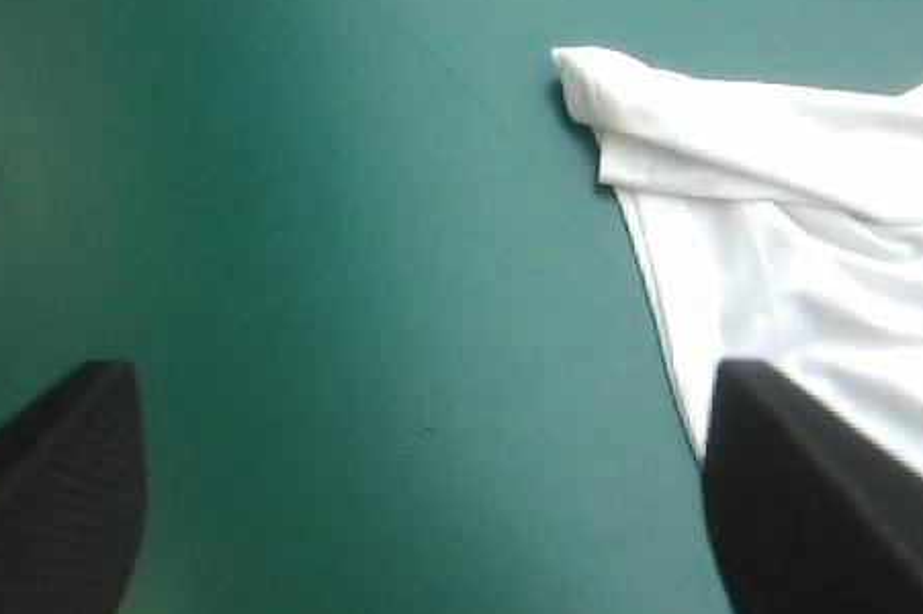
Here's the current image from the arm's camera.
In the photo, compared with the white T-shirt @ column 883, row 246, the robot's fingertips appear lower.
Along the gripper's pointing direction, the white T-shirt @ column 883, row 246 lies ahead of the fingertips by 0.289 meters.
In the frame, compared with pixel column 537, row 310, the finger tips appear lower.
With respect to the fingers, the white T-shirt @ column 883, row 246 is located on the right.
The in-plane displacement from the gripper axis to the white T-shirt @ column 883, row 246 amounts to 0.196 meters to the right and 0.114 meters down.
